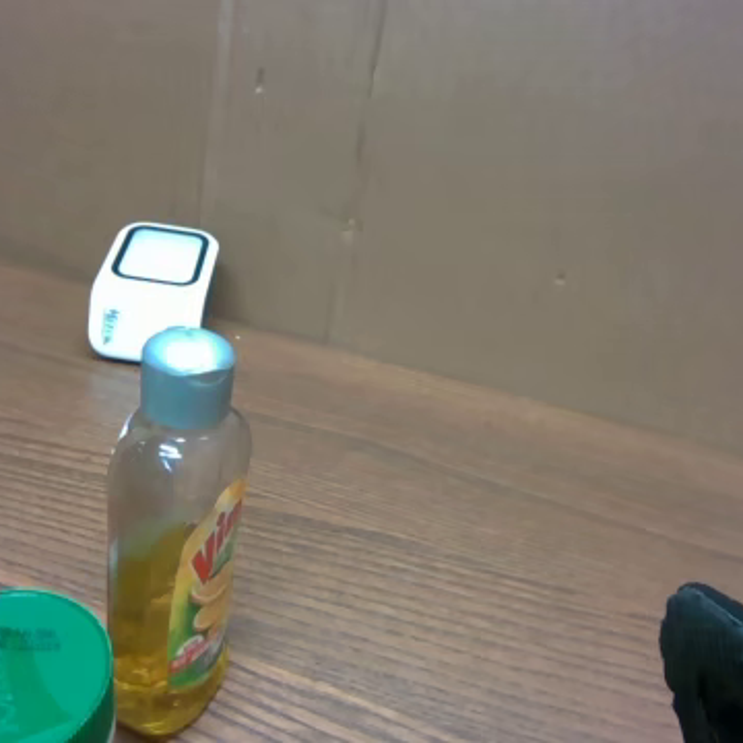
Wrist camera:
### When a scanner sweeps this picture from top to bottom, does it reach the white barcode scanner earlier than the yellow bottle at (186, 444)?
yes

### If you ran np.fliplr on the photo, which side would the white barcode scanner appear on, left or right?
right

